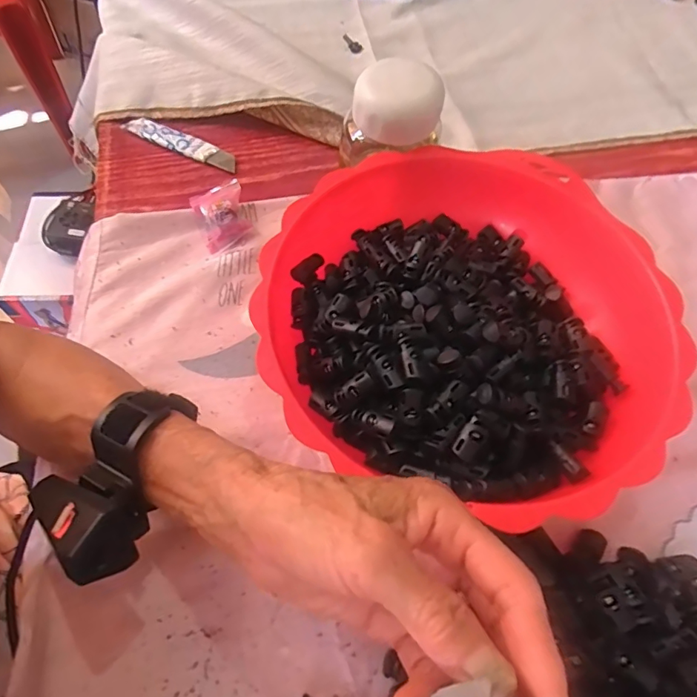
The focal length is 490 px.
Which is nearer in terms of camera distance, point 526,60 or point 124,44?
point 124,44

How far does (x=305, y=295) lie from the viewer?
1.061ft

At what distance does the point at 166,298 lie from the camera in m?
0.36

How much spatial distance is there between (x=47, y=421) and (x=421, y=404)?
21.0 centimetres

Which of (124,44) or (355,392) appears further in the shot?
(124,44)

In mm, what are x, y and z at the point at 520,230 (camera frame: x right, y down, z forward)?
(123, -88, 373)

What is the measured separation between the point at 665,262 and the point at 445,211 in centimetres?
18.3

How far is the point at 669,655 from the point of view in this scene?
0.923 feet

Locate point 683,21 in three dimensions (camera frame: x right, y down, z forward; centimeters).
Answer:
(36.5, -36.3, 56.7)

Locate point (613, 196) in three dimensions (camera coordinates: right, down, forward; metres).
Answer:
(0.221, -0.130, 0.438)

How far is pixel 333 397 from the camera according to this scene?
0.29m

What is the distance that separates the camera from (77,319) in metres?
0.35

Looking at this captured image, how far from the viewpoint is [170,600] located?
0.28 m

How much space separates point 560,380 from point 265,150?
0.31 meters

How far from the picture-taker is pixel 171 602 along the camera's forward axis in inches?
10.84

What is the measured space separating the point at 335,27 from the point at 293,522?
513 millimetres

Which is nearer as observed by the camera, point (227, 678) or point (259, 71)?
point (227, 678)

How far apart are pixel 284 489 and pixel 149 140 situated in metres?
0.37

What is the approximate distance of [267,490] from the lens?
0.20 meters

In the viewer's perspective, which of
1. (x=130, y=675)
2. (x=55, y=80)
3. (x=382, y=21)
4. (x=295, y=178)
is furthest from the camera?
(x=55, y=80)

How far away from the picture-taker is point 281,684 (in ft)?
0.88

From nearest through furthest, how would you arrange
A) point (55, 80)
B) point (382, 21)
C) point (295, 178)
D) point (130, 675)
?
point (130, 675) < point (295, 178) < point (382, 21) < point (55, 80)

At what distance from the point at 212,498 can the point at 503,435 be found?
155mm
